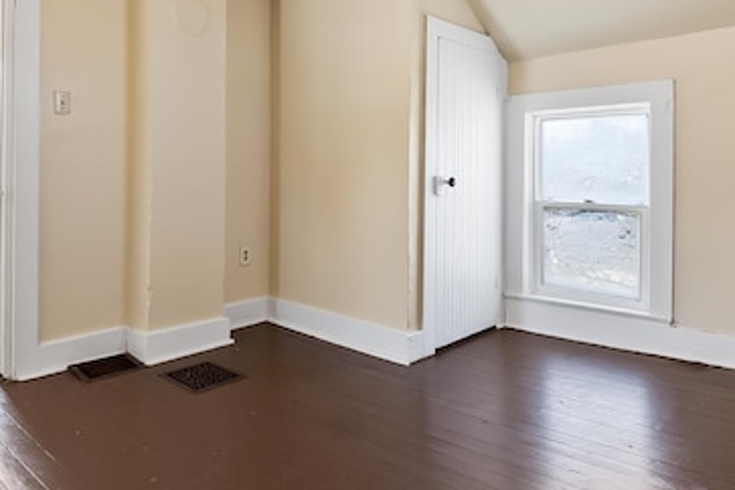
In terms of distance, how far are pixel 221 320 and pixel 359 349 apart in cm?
88

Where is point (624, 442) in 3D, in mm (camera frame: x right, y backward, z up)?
(1026, -2348, -783)

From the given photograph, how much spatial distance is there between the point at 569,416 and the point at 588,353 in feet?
3.33

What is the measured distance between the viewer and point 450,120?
340 cm

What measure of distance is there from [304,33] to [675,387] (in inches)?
118

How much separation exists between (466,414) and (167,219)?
6.40 feet

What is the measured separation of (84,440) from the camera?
2.28 meters

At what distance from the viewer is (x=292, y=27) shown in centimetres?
378

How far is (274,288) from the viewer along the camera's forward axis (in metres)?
4.11

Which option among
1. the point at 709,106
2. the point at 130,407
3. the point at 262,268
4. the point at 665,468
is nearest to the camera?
the point at 665,468

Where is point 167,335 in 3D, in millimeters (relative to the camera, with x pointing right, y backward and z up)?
(-1158, -3257, -510)

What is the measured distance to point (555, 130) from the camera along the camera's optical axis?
151 inches

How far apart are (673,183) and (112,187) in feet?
10.8

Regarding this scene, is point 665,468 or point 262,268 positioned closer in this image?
point 665,468

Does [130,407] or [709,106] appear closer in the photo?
[130,407]

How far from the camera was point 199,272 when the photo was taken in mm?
3423

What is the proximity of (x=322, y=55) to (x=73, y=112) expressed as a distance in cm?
153

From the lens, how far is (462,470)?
211 cm

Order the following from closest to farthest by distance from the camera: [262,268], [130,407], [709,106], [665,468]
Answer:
[665,468] → [130,407] → [709,106] → [262,268]

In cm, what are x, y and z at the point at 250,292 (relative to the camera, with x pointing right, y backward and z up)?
(-85, -405, -33)

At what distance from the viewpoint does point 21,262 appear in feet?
9.39

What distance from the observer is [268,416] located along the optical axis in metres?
2.54

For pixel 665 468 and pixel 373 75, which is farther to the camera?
pixel 373 75
